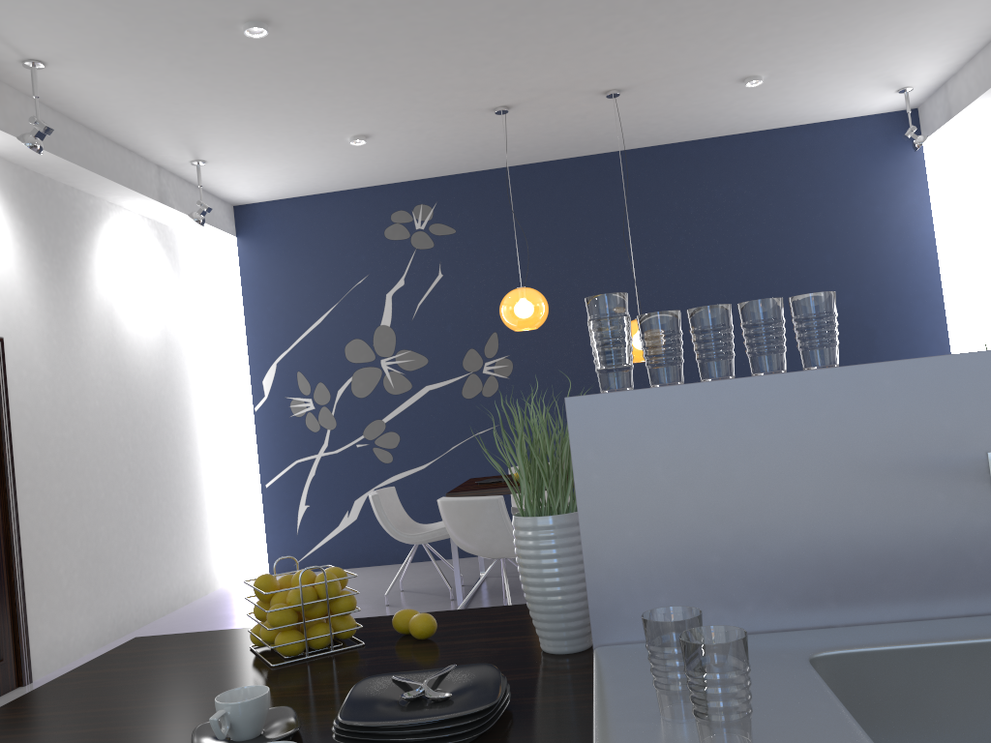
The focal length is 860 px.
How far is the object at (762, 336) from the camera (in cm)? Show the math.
Opposite edges: (760, 298), (768, 373)
Real size ≈ 12.0 cm
Size in pixels = √((768 − 760)² + (373 − 298)²) = 75 px
Depth = focal length × real size / size in pixels = 860 × 12.0 / 75 = 137.6 cm
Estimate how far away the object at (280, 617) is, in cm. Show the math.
Opposite edges: (266, 616), (298, 616)
Real size ≈ 6.2 cm
Size in pixels = 298 − 266 = 32 px
Depth = focal length × real size / size in pixels = 860 × 6.2 / 32 = 166.6 cm
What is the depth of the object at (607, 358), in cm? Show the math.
Opposite edges: (608, 317), (617, 390)
Real size ≈ 12.1 cm
Size in pixels = √((617 − 608)² + (390 − 317)²) = 74 px
Depth = focal length × real size / size in pixels = 860 × 12.1 / 74 = 140.6 cm
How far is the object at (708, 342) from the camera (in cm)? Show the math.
Opposite edges: (708, 305), (716, 380)
Real size ≈ 12.1 cm
Size in pixels = √((716 − 708)² + (380 − 305)²) = 75 px
Depth = focal length × real size / size in pixels = 860 × 12.1 / 75 = 138.7 cm
